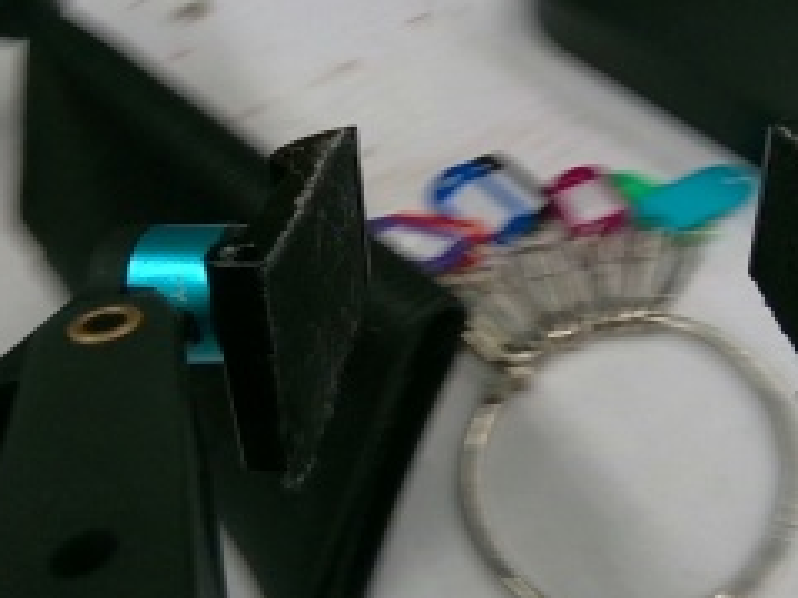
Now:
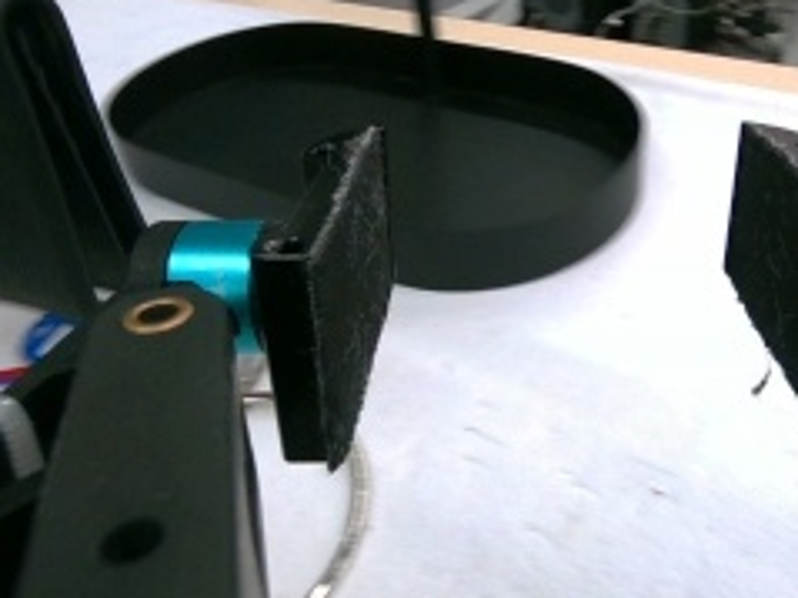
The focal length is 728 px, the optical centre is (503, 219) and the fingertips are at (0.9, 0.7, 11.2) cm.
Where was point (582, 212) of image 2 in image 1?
out of view
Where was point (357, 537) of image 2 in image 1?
[791, 534]
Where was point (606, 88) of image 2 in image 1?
out of view
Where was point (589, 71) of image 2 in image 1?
out of view
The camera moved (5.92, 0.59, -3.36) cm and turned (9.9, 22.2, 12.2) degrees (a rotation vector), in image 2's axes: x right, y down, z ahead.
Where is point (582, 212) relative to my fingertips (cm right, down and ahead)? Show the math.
Match in image 1: out of view, so can't triangulate
Depth ≈ 27.8 cm
Right of the camera = (x − centre x) × depth ÷ focal length = (582 − 503) × 27.8 ÷ 728 = 3.0 cm
Down from the camera = (y − centre y) × depth ÷ focal length = (212 − 219) × 27.8 ÷ 728 = -0.3 cm
Offset = (right, down, depth) − fingertips = (3.0, -0.3, 27.8) − (0.9, 0.7, 11.2) = (2.1, -1.0, 16.6) cm
If I closed now, would that point be between the fingertips? no
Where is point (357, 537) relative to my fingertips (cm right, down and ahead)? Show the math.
Match in image 1: (791, 534)
Lens distortion: small
Corrected for the turn = (791, 534) rotated by (-9.9, -22.2, -12.2) degrees = (579, 619)
Shift in x = 579 − 357 = 222 px
Pixels from centre = 579 − 503 = 76 px
Depth = (focal length × move right − pixels from centre × move ahead) ÷ shift = (728 × 5.92 − 76 × (-3.36)) ÷ 222 = (4309.76 − (-255.36)) ÷ 222 = 4565.12 ÷ 222 = 20.6 cm
Right of the camera = (x − centre x) × depth ÷ focal length = (357 − 503) × 20.6 ÷ 728 = -4.1 cm
Down from the camera = (y − centre y) × depth ÷ focal length = (537 − 219) × 20.6 ÷ 728 = 9.0 cm
Offset = (right, down, depth) − fingertips = (-4.1, 9.0, 20.6) − (0.9, 0.7, 11.2) = (-5.0, 8.3, 9.4) cm
If I closed now, would that point be between the fingertips? no
